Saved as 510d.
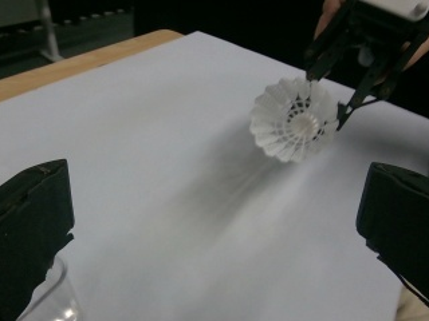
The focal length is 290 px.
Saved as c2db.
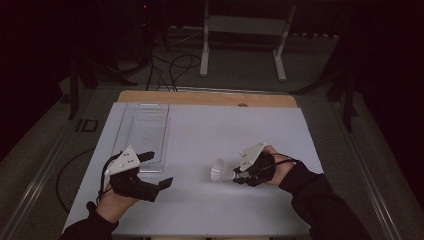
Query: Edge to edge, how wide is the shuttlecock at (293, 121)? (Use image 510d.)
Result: 72mm
